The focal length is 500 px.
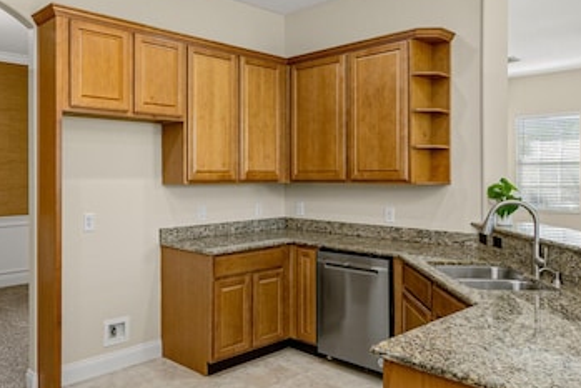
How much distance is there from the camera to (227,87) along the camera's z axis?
13.1 ft

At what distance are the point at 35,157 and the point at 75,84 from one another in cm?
59

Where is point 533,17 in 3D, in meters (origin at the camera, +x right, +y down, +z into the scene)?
(2.45, -1.82, 5.40)

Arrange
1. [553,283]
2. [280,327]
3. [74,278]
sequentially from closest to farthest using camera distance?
[553,283] < [74,278] < [280,327]

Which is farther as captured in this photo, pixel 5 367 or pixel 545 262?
pixel 5 367

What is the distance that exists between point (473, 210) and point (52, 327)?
9.67 feet

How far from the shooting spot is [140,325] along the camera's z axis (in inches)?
148

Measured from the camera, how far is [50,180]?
3.01 m

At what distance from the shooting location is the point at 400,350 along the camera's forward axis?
1558 millimetres

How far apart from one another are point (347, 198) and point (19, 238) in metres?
4.36

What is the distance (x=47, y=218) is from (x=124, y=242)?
2.29 feet

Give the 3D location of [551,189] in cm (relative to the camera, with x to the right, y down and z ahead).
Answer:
(382, -10, 801)

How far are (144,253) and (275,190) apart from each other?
153cm

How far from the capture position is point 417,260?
126 inches

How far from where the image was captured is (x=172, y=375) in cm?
354

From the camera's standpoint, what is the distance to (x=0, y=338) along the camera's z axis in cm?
419

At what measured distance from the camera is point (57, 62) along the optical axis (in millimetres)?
2925

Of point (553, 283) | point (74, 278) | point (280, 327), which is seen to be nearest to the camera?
point (553, 283)

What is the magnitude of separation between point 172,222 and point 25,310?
239 cm

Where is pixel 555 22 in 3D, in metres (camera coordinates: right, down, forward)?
(2.74, -1.82, 5.58)

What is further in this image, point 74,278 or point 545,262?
point 74,278

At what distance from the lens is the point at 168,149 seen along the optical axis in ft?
12.6

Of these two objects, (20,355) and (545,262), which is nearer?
(545,262)
